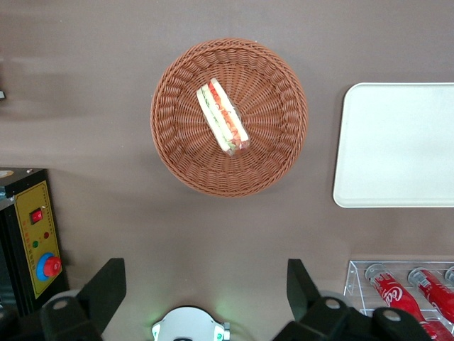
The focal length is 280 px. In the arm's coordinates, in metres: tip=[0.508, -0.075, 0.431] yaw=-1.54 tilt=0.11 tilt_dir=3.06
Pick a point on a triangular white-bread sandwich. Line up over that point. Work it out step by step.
Triangular white-bread sandwich: at (223, 116)
Going straight down, the gripper lands at: (224, 143)
Gap right in the image ≈ 0.002 m
Gap up in the image ≈ 0.062 m
Image right, in the arm's axes = (cos(yaw), sin(yaw)) = (cos(-1.54), sin(-1.54)) = (0.031, -1.000)
Image up, in the arm's axes = (-sin(yaw), cos(yaw)) = (1.000, 0.031)
Move = gap right · image right + gap up · image up = 0.002 · (0.031, -1.000) + 0.062 · (1.000, 0.031) = (0.062, 0.000) m
Goal = tip + move = (0.508, -0.075) + (0.062, 0.000) = (0.570, -0.075) m
Distance to move = √(0.062² + 0.000²) = 0.062 m
Lined up before the move (within 0.02 m)? 0.062 ≥ 0.02, so no
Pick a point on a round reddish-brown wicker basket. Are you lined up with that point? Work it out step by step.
Round reddish-brown wicker basket: at (277, 153)
Going straight down, the gripper lands at: (224, 143)
Gap right in the image ≈ 0.109 m
Gap up in the image ≈ -0.015 m
Image right, in the arm's axes = (cos(yaw), sin(yaw)) = (cos(-1.54), sin(-1.54)) = (0.031, -1.000)
Image up, in the arm's axes = (-sin(yaw), cos(yaw)) = (1.000, 0.031)
Move = gap right · image right + gap up · image up = 0.109 · (0.031, -1.000) + (-0.015) · (1.000, 0.031) = (-0.012, -0.109) m
Goal = tip + move = (0.508, -0.075) + (-0.012, -0.109) = (0.496, -0.184) m
Distance to move = √((-0.012)² + (-0.109)²) = 0.110 m
Lined up (within 0.02 m)? 0.110 ≥ 0.02, so no
